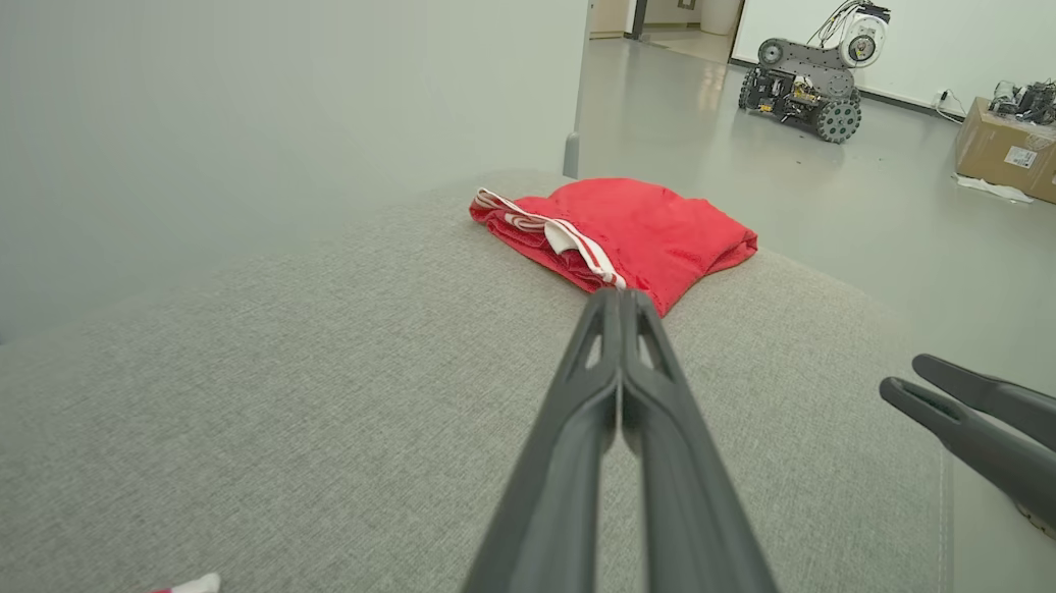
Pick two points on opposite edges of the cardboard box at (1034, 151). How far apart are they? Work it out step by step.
True span ≈ 25.7 cm
Edges: (1020, 189), (1045, 126)
Span in the image = sqrt((1045 - 1020)^2 + (189 - 126)^2) = 68 px
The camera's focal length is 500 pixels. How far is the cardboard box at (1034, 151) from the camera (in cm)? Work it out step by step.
Distance = focal length * true span / span in the image = 500 * 25.7 / 68 = 189.0 cm
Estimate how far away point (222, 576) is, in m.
0.171
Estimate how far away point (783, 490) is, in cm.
25.4
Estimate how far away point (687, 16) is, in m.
4.196
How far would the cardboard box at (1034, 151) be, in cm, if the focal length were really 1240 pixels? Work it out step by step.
Distance = focal length * true span / span in the image = 1240 * 25.7 / 68 = 468.6 cm
